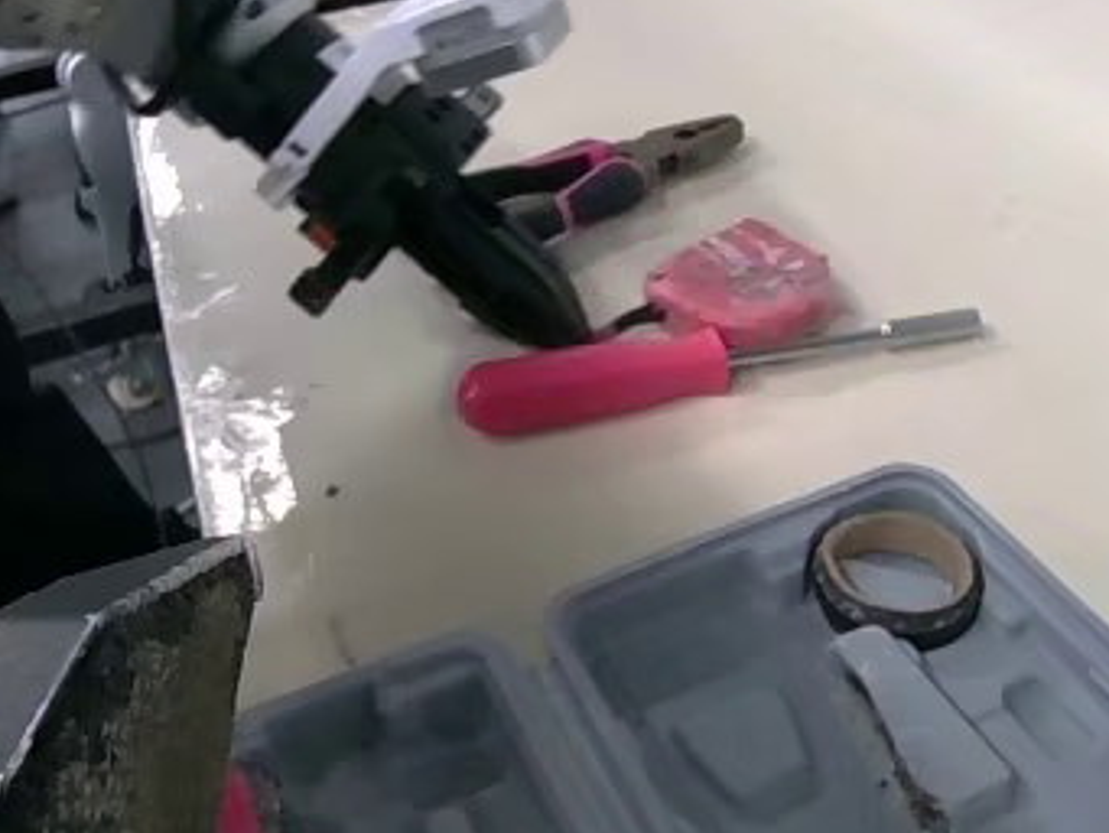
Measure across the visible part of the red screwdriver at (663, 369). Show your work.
Physical size: about 17.7 cm
Opposite edges: (459, 407), (977, 312)
Apparent size = sqrt((977 - 459)^2 + (407 - 312)^2) = 527 px
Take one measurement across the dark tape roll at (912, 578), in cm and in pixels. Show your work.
Physical size: about 4.3 cm
Opposite edges: (809, 554), (980, 595)
Apparent size = sqrt((980 - 809)^2 + (595 - 554)^2) = 176 px
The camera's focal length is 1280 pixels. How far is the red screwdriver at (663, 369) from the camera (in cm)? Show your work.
Depth = focal length * physical size / apparent size = 1280 * 17.7 / 527 = 43.0 cm
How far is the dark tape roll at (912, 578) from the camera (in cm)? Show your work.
Depth = focal length * physical size / apparent size = 1280 * 4.3 / 176 = 31.3 cm
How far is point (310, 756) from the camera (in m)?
0.30
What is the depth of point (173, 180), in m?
0.57
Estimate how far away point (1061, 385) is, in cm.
40.3
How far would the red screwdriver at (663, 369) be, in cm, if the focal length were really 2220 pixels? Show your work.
Depth = focal length * physical size / apparent size = 2220 * 17.7 / 527 = 74.6 cm
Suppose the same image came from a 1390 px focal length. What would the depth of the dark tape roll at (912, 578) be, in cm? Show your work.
Depth = focal length * physical size / apparent size = 1390 * 4.3 / 176 = 34.0 cm
